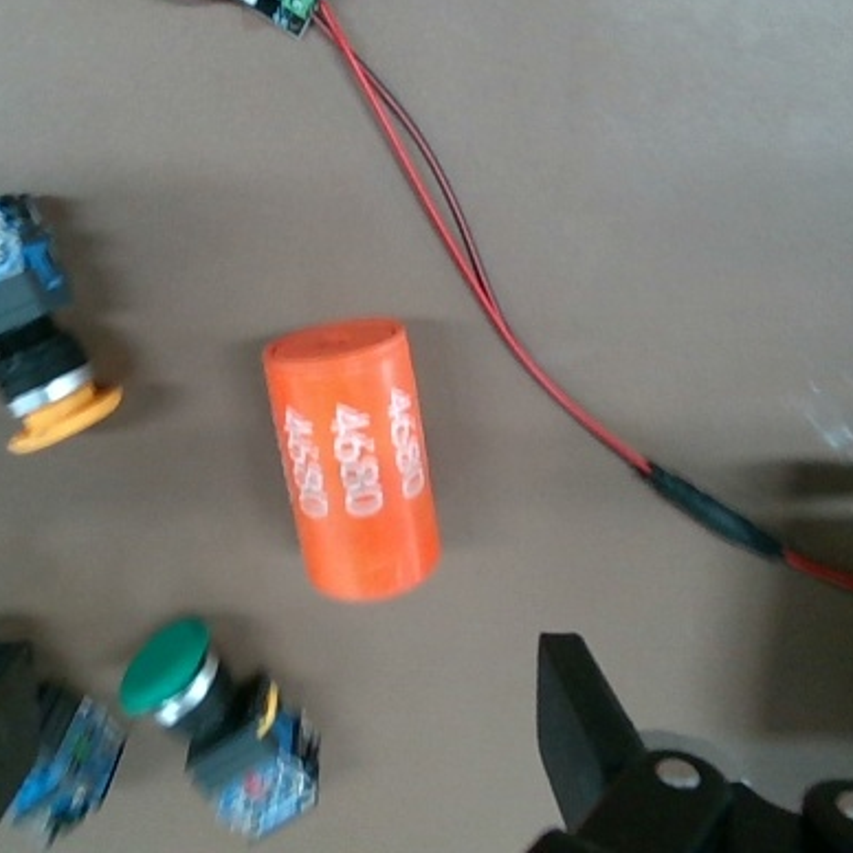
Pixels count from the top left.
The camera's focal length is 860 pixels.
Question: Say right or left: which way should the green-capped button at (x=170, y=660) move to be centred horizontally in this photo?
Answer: Right

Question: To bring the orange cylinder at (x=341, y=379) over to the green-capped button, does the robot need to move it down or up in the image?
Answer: Down

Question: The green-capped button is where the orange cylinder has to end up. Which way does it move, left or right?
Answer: Left

